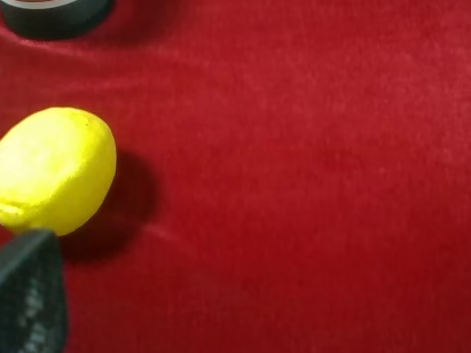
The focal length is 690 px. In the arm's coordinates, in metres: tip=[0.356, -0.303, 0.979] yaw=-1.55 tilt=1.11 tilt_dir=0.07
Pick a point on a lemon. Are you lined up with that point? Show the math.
Lemon: pixel (52, 167)
Spot straight below the gripper: below the picture
Error right in the picture ≈ -0.155 m
Error up in the picture ≈ 0.160 m
Picture right, in the arm's axes = (cos(yaw), sin(yaw)) = (cos(-1.55), sin(-1.55)) = (0.021, -1.000)
Picture up, in the arm's axes = (-sin(yaw), cos(yaw)) = (1.000, 0.021)
Move = error right × picture right + error up × picture up = -0.155 × (0.021, -1.000) + 0.160 × (1.000, 0.021) = (0.157, 0.158) m
Target = tip + move = (0.356, -0.303) + (0.157, 0.158) = (0.513, -0.145) m
Distance to move = √(0.157² + 0.158²) = 0.223 m
Lined up (within 0.02 m)? 0.223 ≥ 0.02, so no
